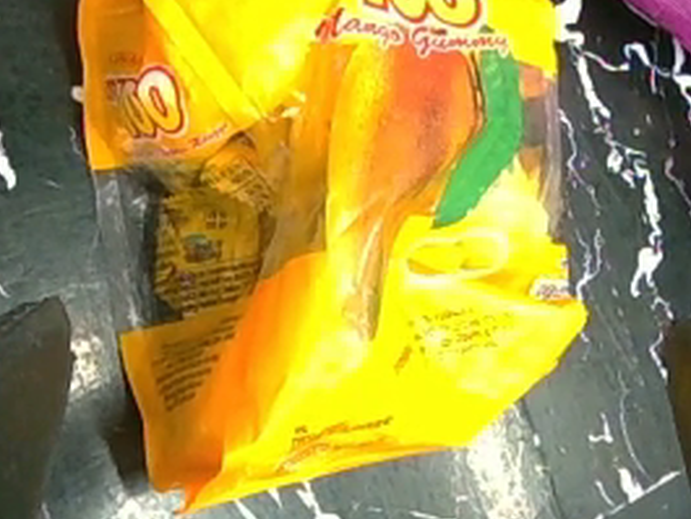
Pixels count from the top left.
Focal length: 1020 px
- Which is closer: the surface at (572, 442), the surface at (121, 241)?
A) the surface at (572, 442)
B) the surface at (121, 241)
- B
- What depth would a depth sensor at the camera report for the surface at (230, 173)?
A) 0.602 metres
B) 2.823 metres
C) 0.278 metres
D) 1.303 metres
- C
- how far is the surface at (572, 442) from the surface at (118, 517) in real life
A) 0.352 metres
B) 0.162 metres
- B
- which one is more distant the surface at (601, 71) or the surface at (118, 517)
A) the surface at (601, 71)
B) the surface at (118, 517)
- A
